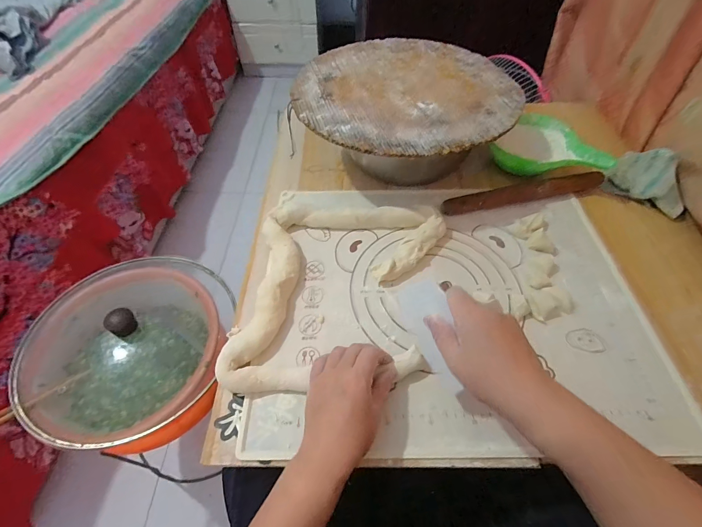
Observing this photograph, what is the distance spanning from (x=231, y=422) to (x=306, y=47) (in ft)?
6.267

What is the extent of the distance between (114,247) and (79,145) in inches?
10.74

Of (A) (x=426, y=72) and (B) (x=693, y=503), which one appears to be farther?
(A) (x=426, y=72)

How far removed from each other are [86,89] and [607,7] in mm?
1265

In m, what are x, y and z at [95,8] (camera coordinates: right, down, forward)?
(-0.915, -0.915, 1.177)

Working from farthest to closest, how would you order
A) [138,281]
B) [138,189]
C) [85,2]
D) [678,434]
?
[85,2] → [138,189] → [138,281] → [678,434]

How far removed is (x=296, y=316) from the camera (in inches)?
17.13

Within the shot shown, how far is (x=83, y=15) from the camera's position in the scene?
3.724 ft

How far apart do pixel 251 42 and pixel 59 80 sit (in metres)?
1.145

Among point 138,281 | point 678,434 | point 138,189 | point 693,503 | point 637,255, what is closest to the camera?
point 693,503

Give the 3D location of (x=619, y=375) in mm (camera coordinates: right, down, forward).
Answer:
(316, 131, 386)

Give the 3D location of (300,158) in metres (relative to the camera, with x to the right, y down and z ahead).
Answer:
(-0.095, -0.195, 0.613)

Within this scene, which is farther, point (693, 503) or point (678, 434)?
point (678, 434)

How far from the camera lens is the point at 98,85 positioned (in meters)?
0.879

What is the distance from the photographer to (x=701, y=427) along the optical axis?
354 mm

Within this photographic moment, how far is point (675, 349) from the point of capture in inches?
15.89

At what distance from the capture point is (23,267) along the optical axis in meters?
0.686

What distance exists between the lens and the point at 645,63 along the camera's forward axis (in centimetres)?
59.7

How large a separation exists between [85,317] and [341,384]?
1.764ft

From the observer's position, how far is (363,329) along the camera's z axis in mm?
422

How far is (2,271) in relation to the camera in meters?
0.649

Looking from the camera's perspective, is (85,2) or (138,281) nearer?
(138,281)

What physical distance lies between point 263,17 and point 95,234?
1448mm
